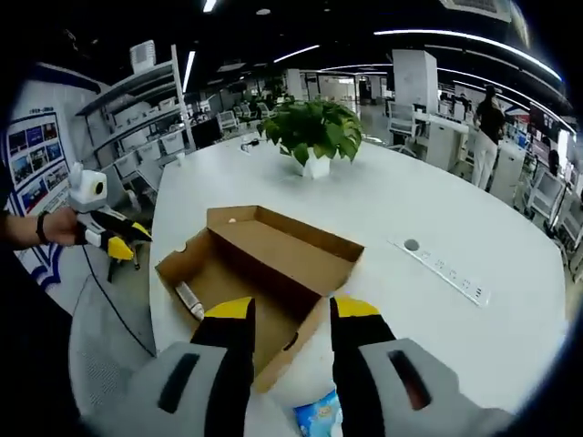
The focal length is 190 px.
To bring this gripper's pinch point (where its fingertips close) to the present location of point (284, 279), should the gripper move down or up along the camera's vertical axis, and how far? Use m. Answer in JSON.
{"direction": "down", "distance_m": 0.042}

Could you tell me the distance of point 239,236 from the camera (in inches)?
15.06

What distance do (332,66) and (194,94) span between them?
4509 millimetres

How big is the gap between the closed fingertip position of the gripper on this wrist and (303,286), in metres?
0.138

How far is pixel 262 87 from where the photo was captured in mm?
5209

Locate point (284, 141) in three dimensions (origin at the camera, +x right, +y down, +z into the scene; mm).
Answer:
(-26, -248, 612)

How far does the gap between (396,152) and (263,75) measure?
6.055m

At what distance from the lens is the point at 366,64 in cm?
414.1

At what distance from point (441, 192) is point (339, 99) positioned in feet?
20.227

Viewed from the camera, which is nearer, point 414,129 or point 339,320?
point 339,320

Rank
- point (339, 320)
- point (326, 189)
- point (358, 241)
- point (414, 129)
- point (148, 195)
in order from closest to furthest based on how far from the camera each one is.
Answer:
point (339, 320)
point (358, 241)
point (326, 189)
point (148, 195)
point (414, 129)

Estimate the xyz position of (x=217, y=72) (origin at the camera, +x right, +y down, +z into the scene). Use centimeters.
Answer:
(-235.2, -449.1, 444.5)

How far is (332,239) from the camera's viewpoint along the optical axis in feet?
1.274

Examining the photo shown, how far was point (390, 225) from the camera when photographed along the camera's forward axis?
45.4 cm

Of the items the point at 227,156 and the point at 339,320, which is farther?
the point at 227,156

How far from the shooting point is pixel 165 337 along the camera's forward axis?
0.263 meters

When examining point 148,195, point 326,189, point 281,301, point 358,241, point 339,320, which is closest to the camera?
point 339,320

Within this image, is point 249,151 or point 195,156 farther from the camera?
point 195,156

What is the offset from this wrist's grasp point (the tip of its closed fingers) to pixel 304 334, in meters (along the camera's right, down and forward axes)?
(0.005, 0.106, 0.096)

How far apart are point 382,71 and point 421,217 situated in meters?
6.009

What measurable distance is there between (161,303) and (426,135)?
3.696 m

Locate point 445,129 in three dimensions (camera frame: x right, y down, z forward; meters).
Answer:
(2.158, -1.207, 1.851)

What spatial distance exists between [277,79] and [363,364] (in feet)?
22.395

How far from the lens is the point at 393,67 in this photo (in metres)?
3.598

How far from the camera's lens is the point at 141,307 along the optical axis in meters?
0.300

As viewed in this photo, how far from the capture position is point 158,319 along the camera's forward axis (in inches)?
11.67

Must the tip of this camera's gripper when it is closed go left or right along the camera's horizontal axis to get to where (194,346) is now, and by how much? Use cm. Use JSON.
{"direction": "left", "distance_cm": 5.1}
